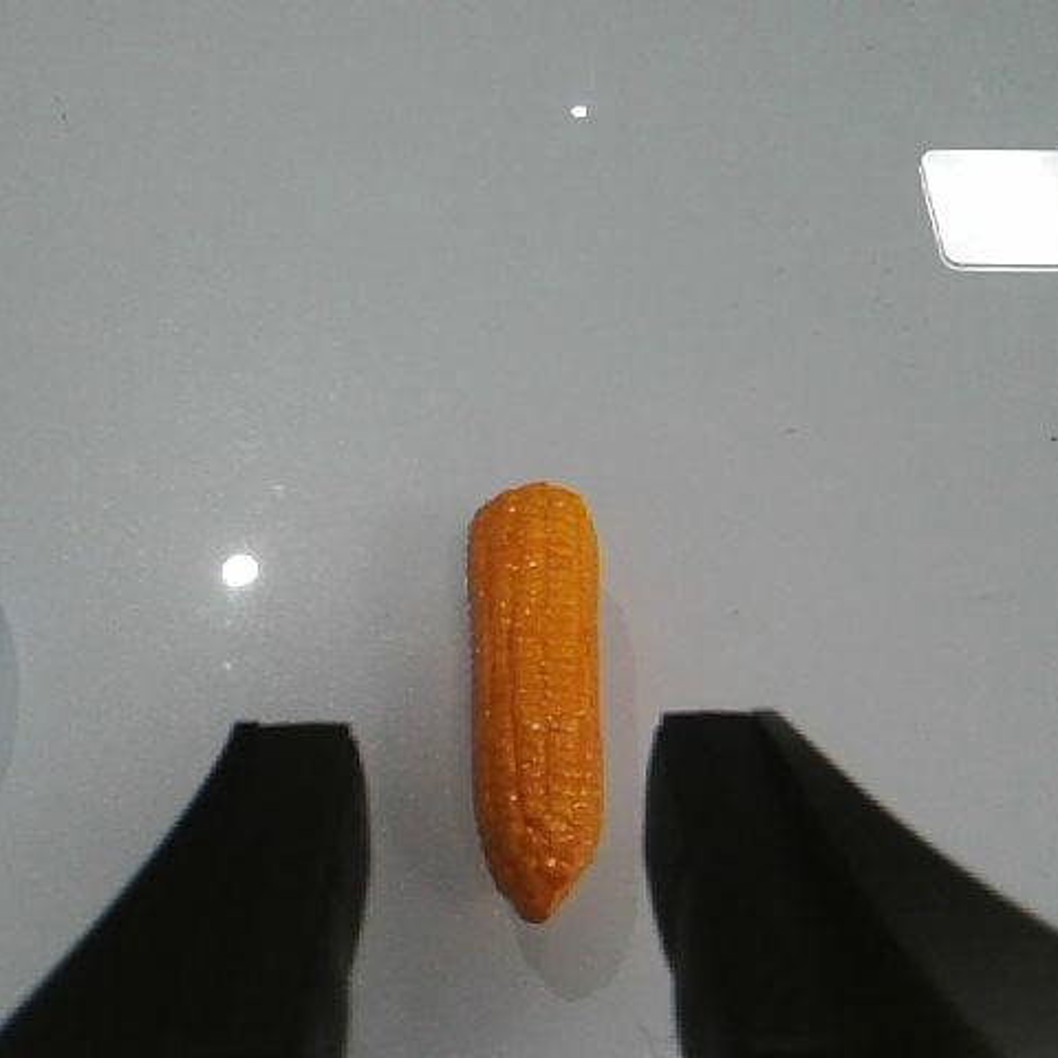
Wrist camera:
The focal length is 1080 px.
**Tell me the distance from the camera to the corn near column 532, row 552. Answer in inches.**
13.5

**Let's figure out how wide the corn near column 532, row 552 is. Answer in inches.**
1.5

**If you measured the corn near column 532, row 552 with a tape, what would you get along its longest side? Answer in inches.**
5.3

